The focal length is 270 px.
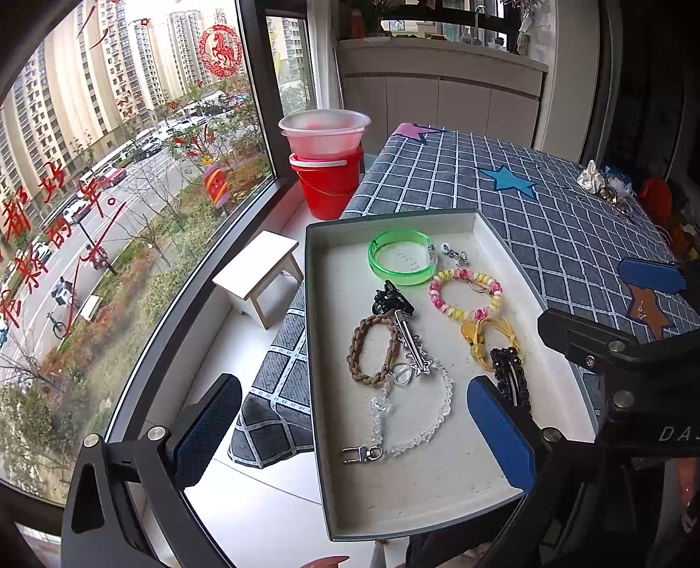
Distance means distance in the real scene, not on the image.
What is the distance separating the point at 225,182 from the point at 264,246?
1.108 feet

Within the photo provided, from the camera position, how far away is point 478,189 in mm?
386

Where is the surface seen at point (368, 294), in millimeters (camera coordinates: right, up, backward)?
(14, 4, -262)

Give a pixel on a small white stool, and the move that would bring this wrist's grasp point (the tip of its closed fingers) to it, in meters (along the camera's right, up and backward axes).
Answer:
[263,275], offset (-0.286, 0.110, -0.692)

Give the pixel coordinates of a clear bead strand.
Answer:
(411, 415)

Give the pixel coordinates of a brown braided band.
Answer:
(374, 350)

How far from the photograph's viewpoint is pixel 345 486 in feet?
0.515

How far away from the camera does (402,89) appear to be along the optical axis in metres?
1.132

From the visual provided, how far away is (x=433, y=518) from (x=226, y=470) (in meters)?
0.733

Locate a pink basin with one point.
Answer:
[325,138]

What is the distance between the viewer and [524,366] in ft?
0.658

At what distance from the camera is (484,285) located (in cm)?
25.2

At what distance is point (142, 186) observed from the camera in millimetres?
560

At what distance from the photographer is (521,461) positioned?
0.193 ft

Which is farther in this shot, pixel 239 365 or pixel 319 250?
pixel 239 365

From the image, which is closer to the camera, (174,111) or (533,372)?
(533,372)

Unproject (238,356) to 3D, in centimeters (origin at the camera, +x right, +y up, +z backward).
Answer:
(-40.1, -20.1, -86.5)

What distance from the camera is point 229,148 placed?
0.874 m

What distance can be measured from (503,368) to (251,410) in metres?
0.219

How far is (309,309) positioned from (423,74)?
59.12 inches

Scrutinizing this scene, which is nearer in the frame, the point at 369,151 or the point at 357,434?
the point at 357,434

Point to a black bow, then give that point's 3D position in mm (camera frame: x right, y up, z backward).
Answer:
(393, 299), at (36, 0, -236)

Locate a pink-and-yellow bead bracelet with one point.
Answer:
[466,294]
